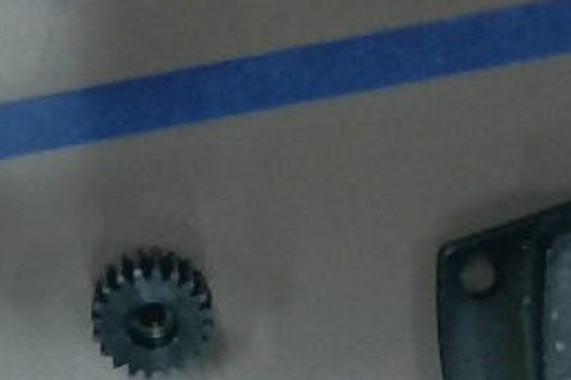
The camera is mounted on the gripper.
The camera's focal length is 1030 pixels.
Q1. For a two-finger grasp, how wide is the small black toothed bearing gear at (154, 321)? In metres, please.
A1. ~0.021 metres

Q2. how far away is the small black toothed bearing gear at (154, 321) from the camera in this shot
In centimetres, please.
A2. ~18.5 centimetres

